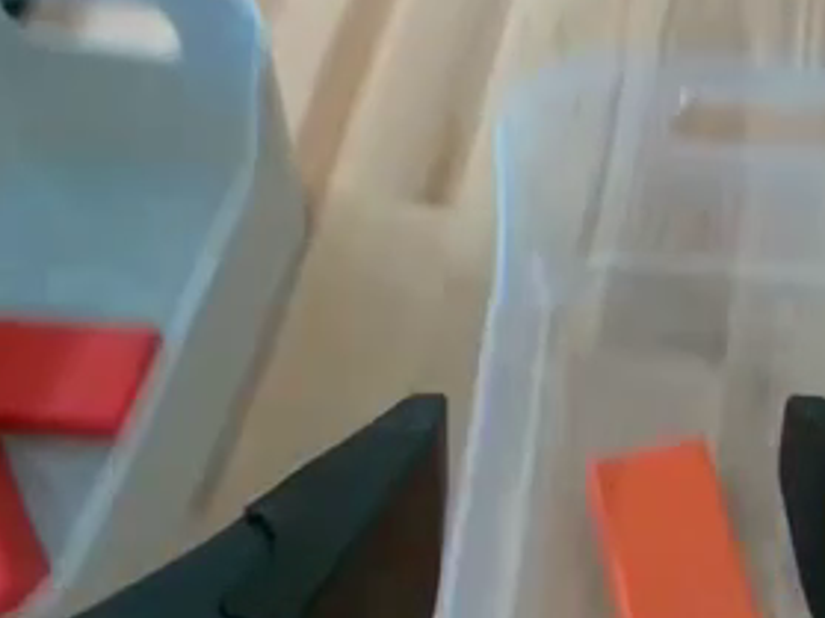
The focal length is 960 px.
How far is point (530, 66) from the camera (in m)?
0.341
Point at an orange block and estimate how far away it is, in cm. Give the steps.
Location: (678, 581)
Edge pixels: (614, 603), (743, 571)
Size in pixels = √((743 - 614)² + (603 - 571)²) = 133 px
Actual size ≈ 3.0 cm
Depth = focal length × actual size / size in pixels = 960 × 3.0 / 133 = 21.7 cm
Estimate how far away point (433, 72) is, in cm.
34.1
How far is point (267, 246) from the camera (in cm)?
27.2
